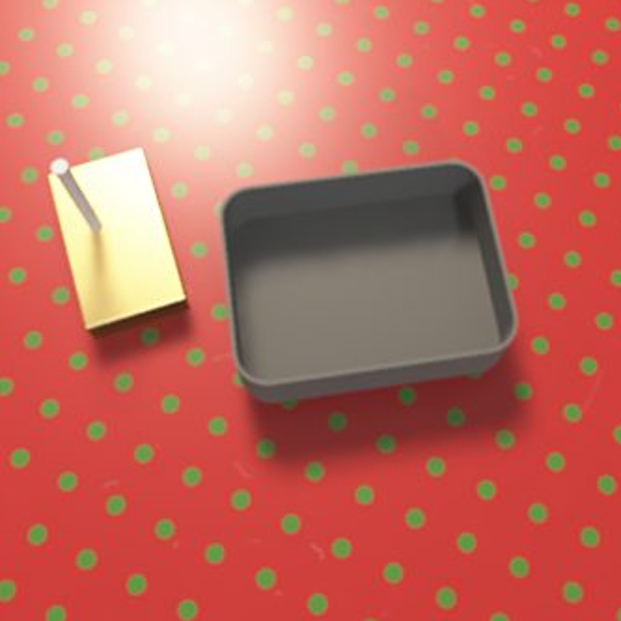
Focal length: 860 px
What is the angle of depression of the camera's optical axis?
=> approx. 72°
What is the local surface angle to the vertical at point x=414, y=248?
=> approx. 90°
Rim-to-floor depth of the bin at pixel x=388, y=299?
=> approx. 3.1 cm
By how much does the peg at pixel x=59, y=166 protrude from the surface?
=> approx. 5.8 cm
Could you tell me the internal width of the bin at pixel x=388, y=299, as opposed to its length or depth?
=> approx. 8.8 cm
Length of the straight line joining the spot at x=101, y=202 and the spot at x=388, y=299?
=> approx. 14.0 cm
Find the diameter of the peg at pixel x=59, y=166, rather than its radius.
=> approx. 0.6 cm
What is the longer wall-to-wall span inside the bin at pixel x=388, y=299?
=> approx. 11.7 cm
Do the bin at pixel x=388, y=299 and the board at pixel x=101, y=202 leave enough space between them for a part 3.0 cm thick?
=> no
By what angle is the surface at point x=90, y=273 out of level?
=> approx. 0°
